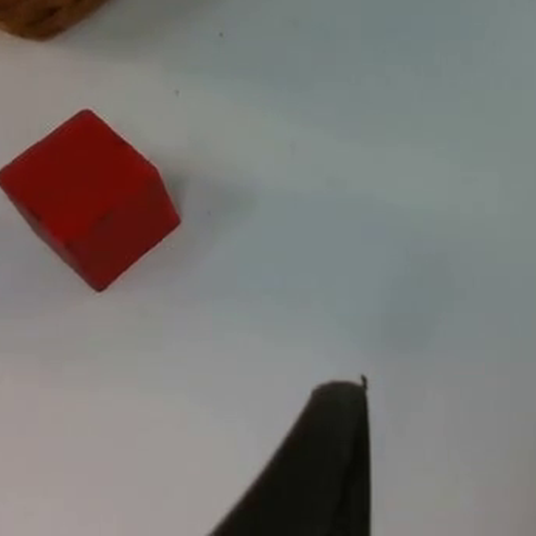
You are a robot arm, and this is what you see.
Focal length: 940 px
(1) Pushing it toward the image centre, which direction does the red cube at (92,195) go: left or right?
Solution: Right.
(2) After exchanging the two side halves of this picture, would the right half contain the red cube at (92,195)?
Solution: Yes.
